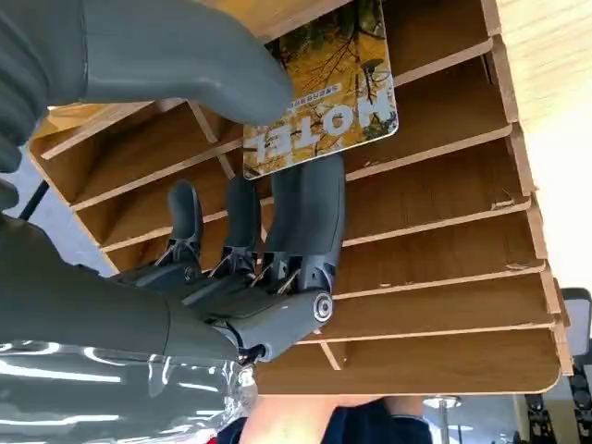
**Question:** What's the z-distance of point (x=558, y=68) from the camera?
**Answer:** 0.193 m.

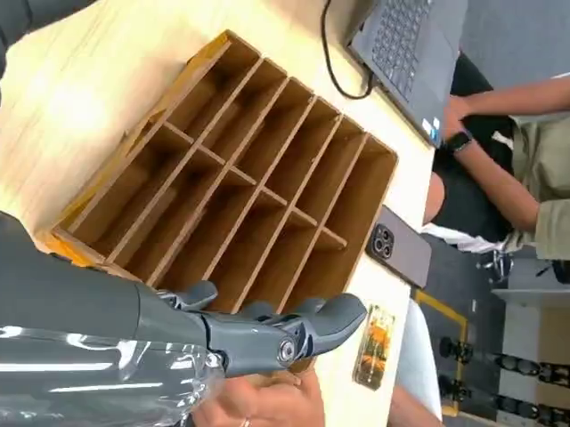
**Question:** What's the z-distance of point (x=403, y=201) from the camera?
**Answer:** 0.601 m.

